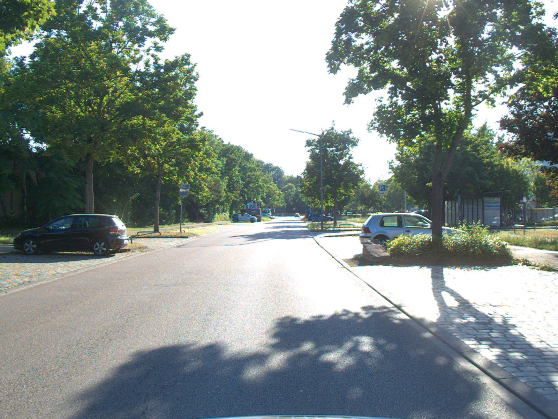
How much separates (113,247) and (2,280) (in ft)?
23.2

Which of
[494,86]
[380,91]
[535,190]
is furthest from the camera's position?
[535,190]

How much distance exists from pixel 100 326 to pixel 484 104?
14.1 meters

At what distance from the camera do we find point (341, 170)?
58.2 meters

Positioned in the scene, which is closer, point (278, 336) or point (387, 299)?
point (278, 336)

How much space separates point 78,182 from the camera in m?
39.9

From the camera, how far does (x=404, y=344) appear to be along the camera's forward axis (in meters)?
6.85

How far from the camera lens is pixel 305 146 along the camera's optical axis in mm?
60645

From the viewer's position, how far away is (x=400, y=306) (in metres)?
9.49

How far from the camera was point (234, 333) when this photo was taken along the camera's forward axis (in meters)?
7.30

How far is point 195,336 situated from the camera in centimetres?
704

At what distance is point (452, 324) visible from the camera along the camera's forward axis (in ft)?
25.7

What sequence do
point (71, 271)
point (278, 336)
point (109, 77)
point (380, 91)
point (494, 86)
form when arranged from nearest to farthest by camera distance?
point (278, 336), point (71, 271), point (494, 86), point (380, 91), point (109, 77)

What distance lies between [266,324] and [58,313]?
138 inches

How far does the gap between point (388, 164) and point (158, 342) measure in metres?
55.8

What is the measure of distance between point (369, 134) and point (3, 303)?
472 inches

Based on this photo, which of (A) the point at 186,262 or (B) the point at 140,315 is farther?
(A) the point at 186,262

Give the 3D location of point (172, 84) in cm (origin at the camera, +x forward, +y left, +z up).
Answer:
(2376, 449, 502)

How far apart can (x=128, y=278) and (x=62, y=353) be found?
8.04m

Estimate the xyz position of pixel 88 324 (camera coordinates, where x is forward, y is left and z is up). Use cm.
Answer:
(803, 272, -156)

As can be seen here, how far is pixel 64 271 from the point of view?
16188 mm

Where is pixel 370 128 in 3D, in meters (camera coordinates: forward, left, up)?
(17.97, -2.91, 2.47)

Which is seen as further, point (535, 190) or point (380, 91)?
point (535, 190)
